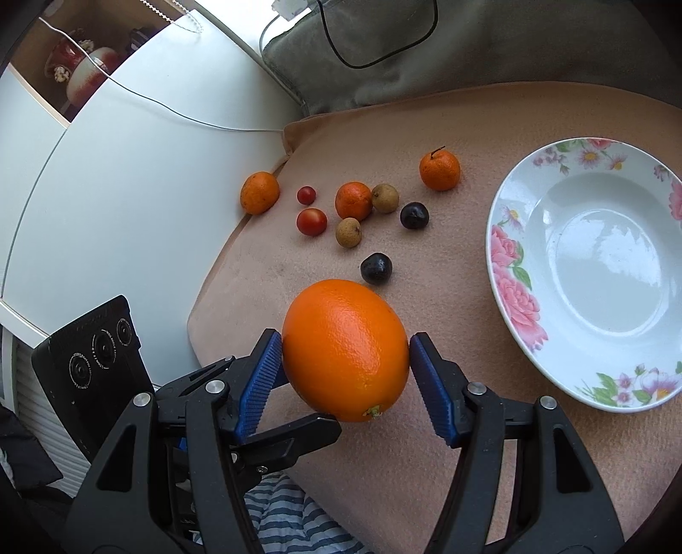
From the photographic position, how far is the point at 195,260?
0.396 meters

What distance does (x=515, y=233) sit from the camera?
13.3 centimetres

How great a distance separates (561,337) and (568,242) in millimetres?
68

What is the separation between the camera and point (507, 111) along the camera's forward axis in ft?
0.654

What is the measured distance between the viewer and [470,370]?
0.131 meters

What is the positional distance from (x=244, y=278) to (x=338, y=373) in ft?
0.901

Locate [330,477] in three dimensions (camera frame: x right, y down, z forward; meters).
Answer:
(-0.008, 0.142, 0.139)

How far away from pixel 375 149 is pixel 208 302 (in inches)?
13.13

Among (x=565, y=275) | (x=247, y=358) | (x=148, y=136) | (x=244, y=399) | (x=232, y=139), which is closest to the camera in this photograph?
(x=244, y=399)

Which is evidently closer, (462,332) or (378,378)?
(378,378)

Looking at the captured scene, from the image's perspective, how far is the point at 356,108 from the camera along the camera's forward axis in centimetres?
37.6

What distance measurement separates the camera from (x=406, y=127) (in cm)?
28.8

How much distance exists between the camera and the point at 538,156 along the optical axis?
0.438 feet

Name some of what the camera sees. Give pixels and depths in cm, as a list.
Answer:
- floral plate (507, 264): 12.6 cm

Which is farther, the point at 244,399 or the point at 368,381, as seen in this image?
the point at 368,381

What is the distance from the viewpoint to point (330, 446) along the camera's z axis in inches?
6.02

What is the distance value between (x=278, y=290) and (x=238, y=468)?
21.0 centimetres

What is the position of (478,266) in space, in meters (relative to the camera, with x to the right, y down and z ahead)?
(0.092, -0.002, 0.163)
